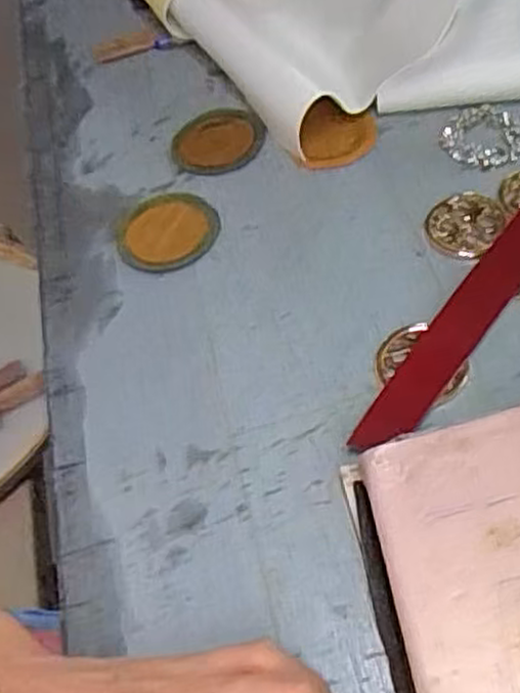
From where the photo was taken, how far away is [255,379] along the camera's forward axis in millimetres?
397

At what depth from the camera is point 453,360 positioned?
37.2 centimetres

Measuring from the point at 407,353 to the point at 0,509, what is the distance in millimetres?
408

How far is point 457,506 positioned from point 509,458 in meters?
0.030

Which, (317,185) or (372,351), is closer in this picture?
(372,351)

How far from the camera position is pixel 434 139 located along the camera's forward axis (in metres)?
0.468

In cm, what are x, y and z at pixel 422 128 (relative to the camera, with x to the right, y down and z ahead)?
(10.3, -13.8, 47.6)

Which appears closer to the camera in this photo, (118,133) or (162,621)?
(162,621)

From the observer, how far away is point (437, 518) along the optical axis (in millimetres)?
290

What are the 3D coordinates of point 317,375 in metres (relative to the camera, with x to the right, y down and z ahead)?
(0.030, 0.014, 0.386)

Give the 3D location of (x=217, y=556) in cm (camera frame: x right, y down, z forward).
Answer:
(-1.8, 9.2, 34.4)

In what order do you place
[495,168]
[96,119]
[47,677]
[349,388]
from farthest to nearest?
[96,119], [495,168], [349,388], [47,677]

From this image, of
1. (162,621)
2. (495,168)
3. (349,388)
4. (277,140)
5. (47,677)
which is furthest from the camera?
(277,140)

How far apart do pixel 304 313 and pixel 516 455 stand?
151 mm

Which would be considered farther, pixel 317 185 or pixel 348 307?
pixel 317 185

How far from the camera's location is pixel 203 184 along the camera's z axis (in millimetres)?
481

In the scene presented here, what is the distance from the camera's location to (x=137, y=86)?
21.99 inches

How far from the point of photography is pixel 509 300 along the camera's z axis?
388mm

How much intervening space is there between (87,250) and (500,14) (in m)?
0.296

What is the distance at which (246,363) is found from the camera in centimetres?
40.4

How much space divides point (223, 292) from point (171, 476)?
0.368 feet

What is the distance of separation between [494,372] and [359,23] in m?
0.293

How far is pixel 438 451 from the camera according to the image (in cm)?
30.6
